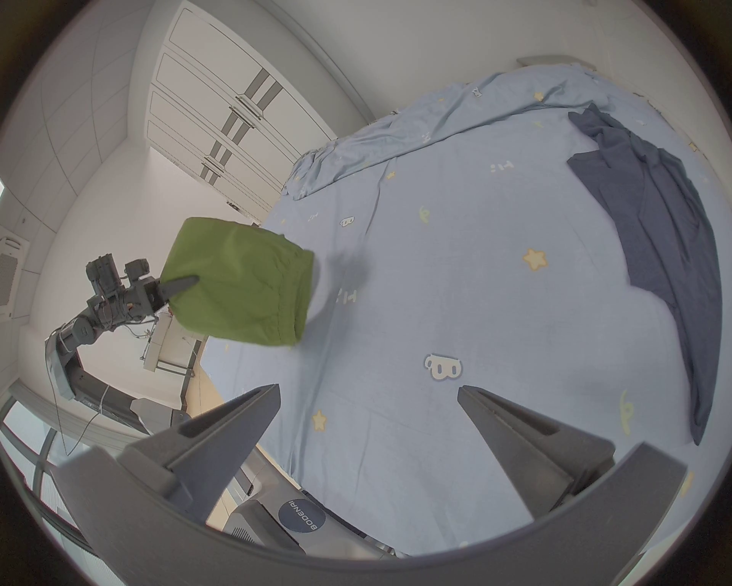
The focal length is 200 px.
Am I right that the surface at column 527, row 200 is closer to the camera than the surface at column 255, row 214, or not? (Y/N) Y
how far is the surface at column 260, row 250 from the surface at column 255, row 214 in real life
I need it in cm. 223.4 centimeters
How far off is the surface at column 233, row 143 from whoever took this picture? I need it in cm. 115.2 centimeters
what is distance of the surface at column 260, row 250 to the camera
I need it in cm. 31.1 centimeters
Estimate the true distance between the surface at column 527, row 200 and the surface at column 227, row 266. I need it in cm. 52.3 centimeters
